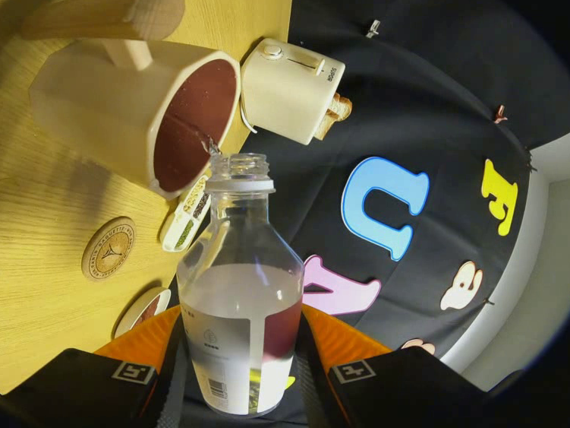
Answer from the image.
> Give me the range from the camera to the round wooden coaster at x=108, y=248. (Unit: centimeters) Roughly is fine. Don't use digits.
twenty centimetres
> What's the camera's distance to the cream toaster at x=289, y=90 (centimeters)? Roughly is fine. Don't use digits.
thirty-five centimetres
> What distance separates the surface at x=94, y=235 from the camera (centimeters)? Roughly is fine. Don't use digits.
eighteen centimetres
